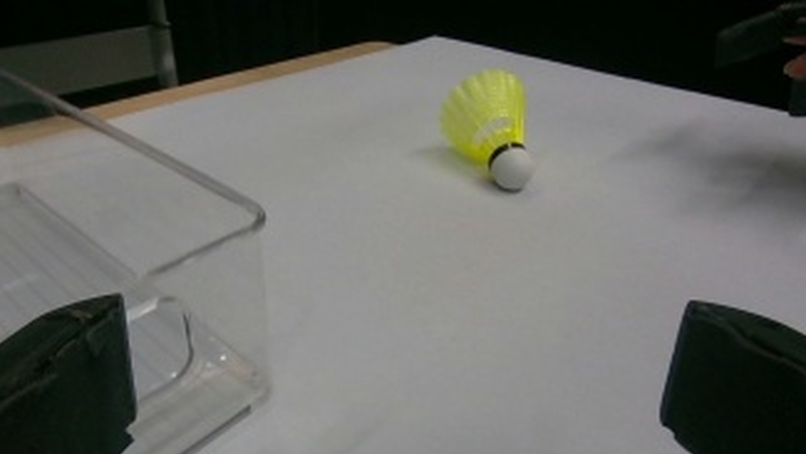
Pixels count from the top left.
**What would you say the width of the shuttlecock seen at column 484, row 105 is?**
around 5.3 centimetres

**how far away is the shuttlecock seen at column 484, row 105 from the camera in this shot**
around 36.6 centimetres

